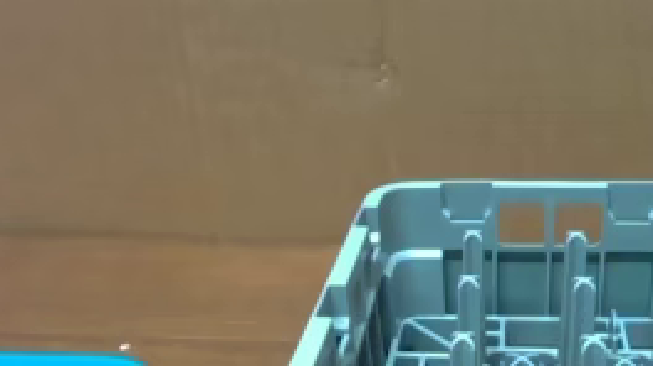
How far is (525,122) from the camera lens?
22.87 inches

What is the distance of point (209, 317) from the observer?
0.554 m

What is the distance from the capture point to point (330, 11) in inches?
23.43

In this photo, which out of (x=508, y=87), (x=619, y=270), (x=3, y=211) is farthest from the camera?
(x=3, y=211)

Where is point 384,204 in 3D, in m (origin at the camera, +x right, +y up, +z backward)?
(0.034, -0.012, -0.453)

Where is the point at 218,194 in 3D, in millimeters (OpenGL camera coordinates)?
(-84, -11, -673)

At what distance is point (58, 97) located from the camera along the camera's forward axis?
68.3 centimetres

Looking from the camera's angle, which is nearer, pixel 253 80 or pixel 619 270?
pixel 619 270

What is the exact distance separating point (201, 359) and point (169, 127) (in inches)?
8.92

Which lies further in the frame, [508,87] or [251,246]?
[251,246]

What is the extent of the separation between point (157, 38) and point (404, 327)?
1.008 ft

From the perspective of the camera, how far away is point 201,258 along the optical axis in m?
0.654

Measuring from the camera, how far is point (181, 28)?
632 millimetres

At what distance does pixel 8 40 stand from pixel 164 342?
0.292 metres

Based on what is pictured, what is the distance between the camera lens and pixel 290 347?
1.660 feet

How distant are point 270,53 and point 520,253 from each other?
0.848ft

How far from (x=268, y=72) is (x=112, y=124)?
0.140 m

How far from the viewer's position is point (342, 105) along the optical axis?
24.29 inches

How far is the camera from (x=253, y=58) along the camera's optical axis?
0.625 metres

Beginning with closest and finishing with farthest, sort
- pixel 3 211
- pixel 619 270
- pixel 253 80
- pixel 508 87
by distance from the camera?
pixel 619 270
pixel 508 87
pixel 253 80
pixel 3 211

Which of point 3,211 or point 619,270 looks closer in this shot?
point 619,270

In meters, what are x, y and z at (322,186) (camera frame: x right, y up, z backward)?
(-0.001, -0.004, -0.646)

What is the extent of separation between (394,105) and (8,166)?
1.098 ft
